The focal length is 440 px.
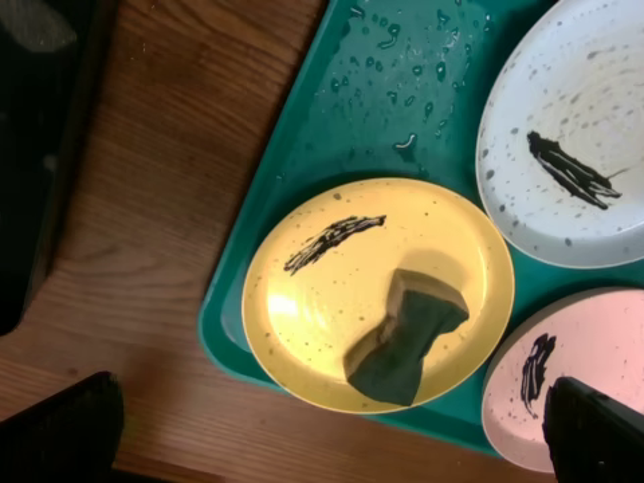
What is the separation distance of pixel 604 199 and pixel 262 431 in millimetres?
314

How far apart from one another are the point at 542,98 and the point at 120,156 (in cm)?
25.6

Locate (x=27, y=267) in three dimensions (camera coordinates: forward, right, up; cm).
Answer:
(28.6, -19.1, -1.7)

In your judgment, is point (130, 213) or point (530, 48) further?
point (130, 213)

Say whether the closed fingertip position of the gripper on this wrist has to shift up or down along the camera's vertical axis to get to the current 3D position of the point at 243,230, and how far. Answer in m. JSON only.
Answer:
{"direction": "up", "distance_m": 0.042}

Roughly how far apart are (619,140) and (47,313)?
39.7cm

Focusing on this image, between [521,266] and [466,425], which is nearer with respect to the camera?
[521,266]

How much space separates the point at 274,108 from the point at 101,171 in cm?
11.3

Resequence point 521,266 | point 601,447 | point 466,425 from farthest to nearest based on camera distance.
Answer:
point 466,425
point 521,266
point 601,447

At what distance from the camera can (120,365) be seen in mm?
328

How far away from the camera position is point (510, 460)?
36.8cm

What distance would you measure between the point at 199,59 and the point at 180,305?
163 millimetres

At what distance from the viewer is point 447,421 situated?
36.6 cm

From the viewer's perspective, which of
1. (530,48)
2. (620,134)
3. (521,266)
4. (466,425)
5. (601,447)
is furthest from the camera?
(466,425)

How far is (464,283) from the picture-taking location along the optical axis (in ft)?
1.014

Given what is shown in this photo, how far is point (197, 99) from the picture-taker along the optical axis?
0.838ft

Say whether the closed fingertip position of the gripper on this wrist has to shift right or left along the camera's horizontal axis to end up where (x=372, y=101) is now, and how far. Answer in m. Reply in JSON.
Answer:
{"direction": "right", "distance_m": 0.028}

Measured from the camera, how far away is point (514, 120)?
0.853 feet

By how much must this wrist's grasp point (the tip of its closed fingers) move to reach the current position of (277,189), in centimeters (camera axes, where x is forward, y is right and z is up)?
(18.1, -3.0, 6.7)

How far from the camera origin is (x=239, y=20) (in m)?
0.240

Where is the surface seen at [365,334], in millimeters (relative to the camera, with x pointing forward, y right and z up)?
(321, 32, -69)

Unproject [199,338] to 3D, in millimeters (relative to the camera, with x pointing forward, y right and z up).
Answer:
(322, -90, -71)

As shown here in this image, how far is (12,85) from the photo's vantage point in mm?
244

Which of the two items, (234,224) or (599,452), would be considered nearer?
(599,452)

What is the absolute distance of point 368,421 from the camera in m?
0.366

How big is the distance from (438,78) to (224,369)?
24.2 cm

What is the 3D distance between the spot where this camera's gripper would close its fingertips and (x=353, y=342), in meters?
0.234
